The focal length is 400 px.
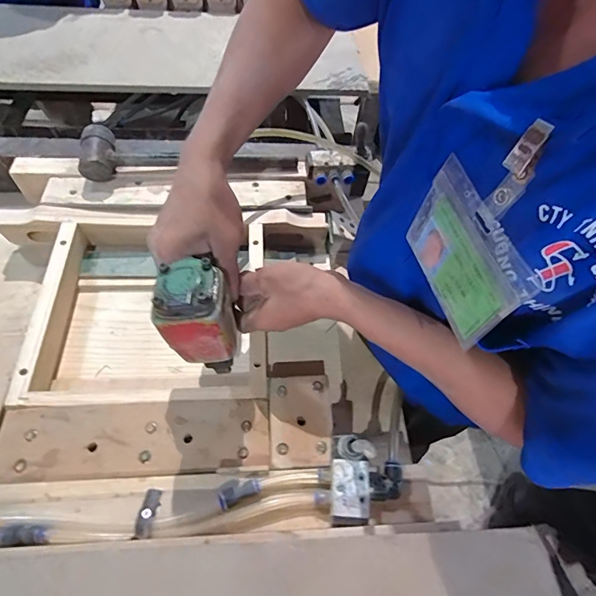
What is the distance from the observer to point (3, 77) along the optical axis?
2.125ft

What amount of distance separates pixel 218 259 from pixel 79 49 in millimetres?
617

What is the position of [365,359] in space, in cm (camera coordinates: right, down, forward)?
(9.8, 8.8, 57.1)

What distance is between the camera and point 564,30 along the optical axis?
179 millimetres

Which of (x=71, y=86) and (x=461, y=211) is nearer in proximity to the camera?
(x=461, y=211)

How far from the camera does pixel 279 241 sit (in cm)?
64.6

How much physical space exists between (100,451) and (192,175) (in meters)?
0.30

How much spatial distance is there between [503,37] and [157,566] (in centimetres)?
40.6

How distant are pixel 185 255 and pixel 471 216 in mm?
243

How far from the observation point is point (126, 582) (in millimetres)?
292

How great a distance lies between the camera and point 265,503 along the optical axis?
15.21 inches

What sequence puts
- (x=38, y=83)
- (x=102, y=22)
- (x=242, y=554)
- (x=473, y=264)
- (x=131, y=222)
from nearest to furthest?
(x=473, y=264) → (x=242, y=554) → (x=131, y=222) → (x=38, y=83) → (x=102, y=22)

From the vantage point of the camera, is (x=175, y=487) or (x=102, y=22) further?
(x=102, y=22)

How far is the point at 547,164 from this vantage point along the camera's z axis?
186mm

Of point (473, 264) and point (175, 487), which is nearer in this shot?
point (473, 264)

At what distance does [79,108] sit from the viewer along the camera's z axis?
3.290 ft

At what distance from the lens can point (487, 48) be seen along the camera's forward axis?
0.675 ft

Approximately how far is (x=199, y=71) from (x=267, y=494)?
0.69 metres

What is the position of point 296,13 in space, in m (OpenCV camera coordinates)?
(-0.002, -0.282, 0.393)

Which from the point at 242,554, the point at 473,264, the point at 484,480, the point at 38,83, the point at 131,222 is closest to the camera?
the point at 473,264

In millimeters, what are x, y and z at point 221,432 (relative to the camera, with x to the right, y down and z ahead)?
(-84, 148, 434)

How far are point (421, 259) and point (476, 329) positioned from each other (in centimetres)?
7.3

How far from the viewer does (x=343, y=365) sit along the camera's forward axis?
1.866 ft
